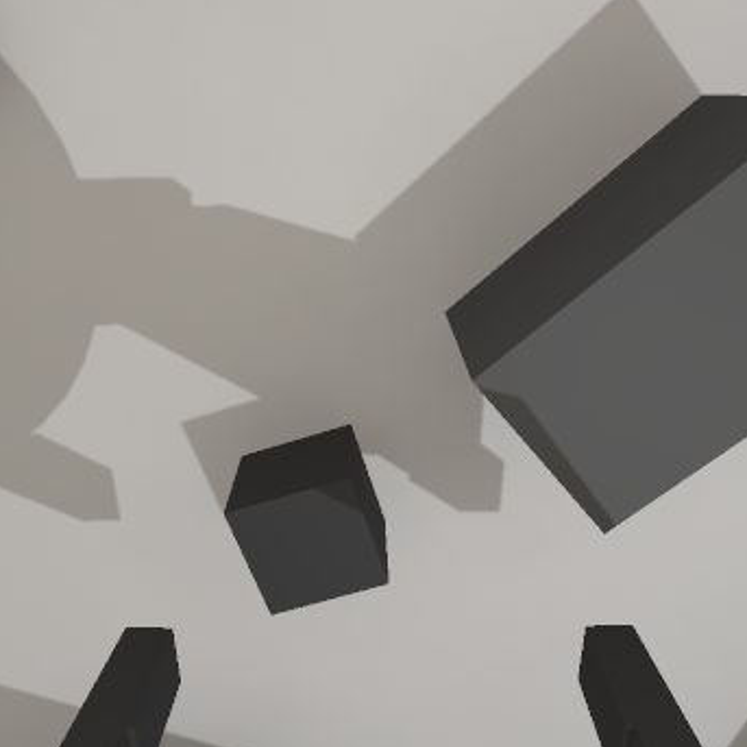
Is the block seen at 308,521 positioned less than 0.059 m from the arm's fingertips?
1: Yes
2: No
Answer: 1
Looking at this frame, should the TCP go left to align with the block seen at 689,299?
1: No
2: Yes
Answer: 1
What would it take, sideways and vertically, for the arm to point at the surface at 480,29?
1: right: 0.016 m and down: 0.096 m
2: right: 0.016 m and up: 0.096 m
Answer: 2
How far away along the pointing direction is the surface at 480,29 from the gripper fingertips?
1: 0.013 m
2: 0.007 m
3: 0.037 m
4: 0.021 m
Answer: 3
